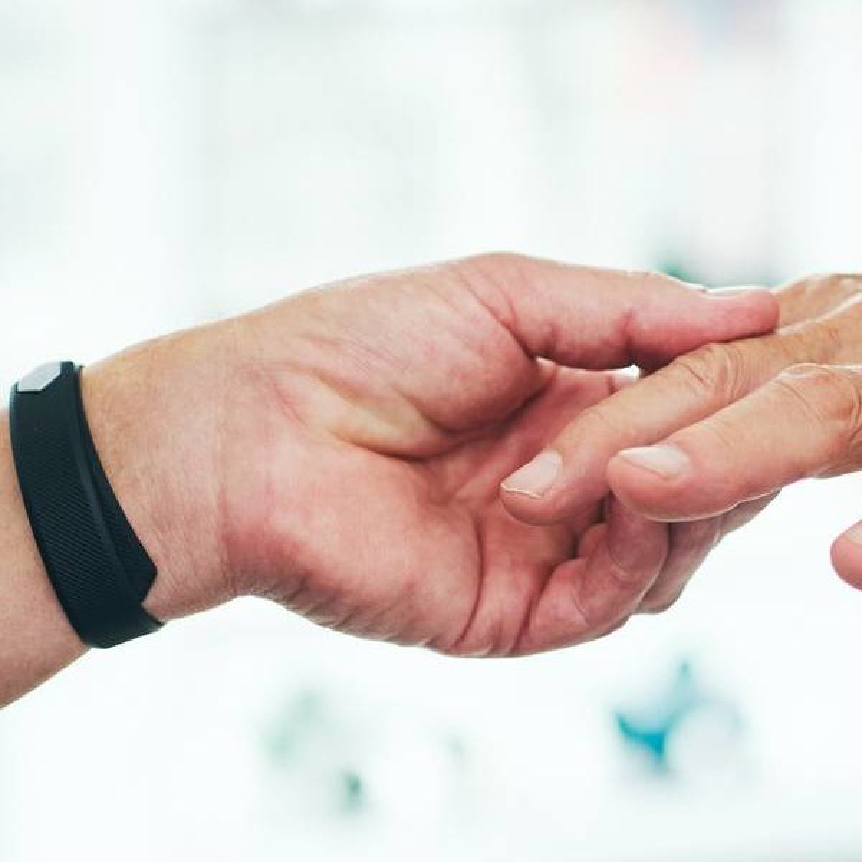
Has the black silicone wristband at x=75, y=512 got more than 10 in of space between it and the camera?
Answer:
Yes
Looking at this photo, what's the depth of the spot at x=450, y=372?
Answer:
48.3 cm
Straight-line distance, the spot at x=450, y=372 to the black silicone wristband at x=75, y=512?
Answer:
8.9 cm
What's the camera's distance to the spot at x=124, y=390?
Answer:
46.5 cm
